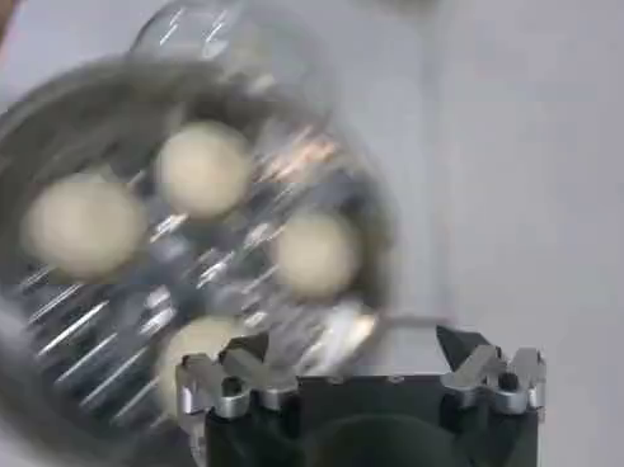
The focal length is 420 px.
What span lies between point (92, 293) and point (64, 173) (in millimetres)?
102

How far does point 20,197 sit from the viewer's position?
12.76 inches

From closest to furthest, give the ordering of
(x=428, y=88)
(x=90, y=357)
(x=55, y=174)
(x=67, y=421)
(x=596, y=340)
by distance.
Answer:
(x=67, y=421)
(x=90, y=357)
(x=55, y=174)
(x=596, y=340)
(x=428, y=88)

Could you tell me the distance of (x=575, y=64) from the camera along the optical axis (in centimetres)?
64.1

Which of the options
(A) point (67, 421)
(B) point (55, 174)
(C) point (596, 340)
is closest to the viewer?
(A) point (67, 421)

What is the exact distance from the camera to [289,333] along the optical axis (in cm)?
35.4

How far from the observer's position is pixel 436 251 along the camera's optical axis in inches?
23.79

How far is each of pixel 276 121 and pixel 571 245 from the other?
474 millimetres

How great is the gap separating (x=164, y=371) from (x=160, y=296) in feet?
0.191

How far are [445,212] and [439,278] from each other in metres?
0.101

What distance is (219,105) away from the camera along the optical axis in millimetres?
367

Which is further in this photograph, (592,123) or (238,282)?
(592,123)

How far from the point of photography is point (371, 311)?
1.088 ft

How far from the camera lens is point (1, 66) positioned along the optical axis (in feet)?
1.719

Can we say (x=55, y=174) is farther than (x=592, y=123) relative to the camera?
No

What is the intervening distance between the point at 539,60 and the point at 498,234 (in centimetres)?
29.2

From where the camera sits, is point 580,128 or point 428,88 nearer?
point 580,128

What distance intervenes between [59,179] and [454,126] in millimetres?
526

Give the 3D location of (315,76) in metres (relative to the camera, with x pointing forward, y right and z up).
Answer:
(0.656, 0.007, 0.247)

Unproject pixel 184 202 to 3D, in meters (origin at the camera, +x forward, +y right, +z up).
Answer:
(0.341, -0.102, 0.025)

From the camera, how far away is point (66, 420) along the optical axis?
277 mm

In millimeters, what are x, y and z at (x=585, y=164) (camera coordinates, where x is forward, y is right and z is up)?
(609, 419, 106)

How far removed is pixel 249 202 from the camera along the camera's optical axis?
384 millimetres
